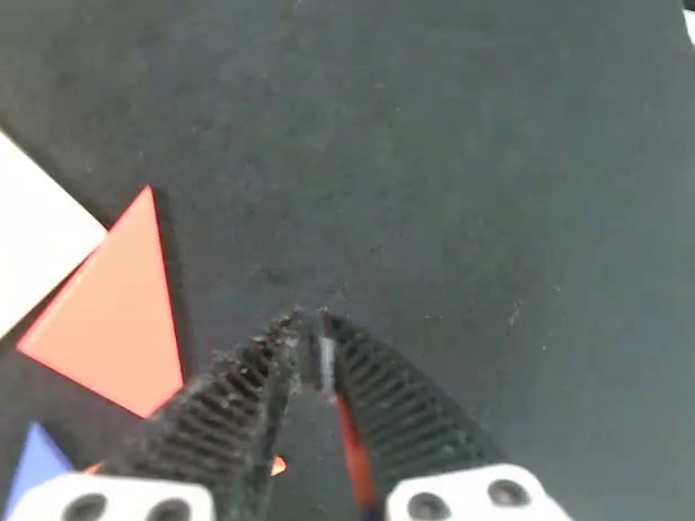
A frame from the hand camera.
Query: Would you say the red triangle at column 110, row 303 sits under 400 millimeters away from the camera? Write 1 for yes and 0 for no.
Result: 1
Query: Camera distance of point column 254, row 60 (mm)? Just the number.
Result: 193
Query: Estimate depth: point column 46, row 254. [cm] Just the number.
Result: 17.4
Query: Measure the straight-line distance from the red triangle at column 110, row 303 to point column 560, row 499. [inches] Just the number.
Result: 10.0
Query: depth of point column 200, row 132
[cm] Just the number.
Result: 18.9
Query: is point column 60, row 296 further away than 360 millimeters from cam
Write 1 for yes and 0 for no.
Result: 0
